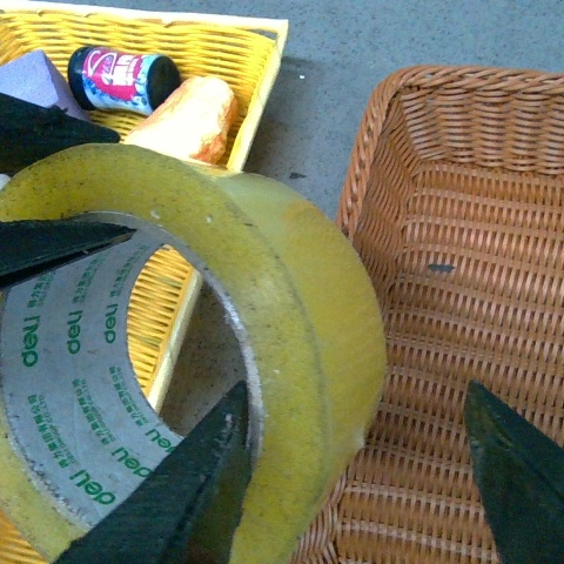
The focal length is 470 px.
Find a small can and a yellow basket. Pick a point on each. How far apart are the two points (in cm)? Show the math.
Small can: pixel (109, 79), depth ≈ 36.4 cm
Yellow basket: pixel (240, 49), depth ≈ 35.3 cm
Offset in the image plane ≈ 10.5 cm
Depth offset = 36.4 - 35.3 = 1.1 cm
Distance = √(offset in the image plane² + depth offset²) = √(10.5² + 1.1²) = 10.6 cm
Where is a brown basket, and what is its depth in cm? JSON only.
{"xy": [535, 185], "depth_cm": 31.8}
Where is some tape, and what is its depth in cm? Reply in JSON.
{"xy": [65, 429], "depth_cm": 13.4}
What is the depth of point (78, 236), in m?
0.101
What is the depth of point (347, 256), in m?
0.118
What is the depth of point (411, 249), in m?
0.314
